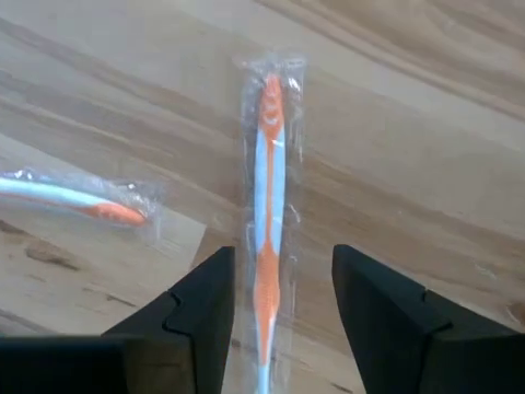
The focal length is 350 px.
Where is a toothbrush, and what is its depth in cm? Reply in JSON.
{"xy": [269, 165], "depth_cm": 16.6}
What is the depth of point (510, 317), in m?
0.165
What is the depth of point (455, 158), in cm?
15.9
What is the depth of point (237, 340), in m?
0.181
